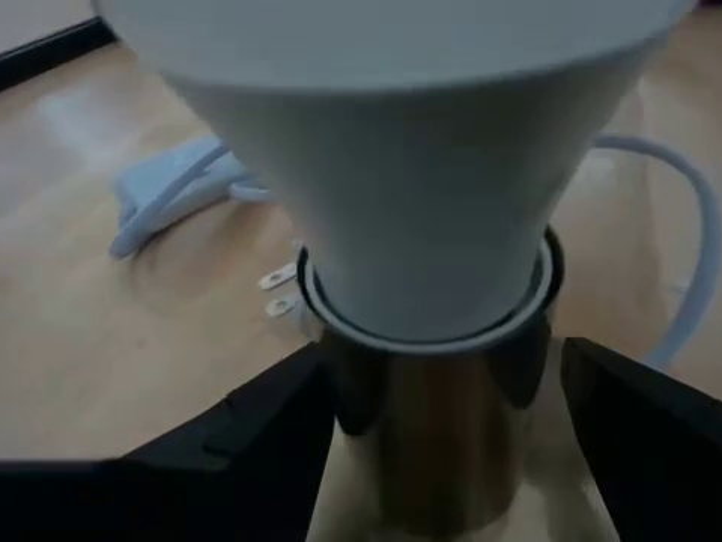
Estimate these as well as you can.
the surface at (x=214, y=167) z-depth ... 9 inches
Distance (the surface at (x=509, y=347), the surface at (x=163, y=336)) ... 6 inches
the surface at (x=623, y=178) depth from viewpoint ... 9 inches
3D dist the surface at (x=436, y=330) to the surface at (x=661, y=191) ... 8 inches
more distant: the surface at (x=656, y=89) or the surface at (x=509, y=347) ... the surface at (x=656, y=89)
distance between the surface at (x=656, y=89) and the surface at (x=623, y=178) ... 5 inches
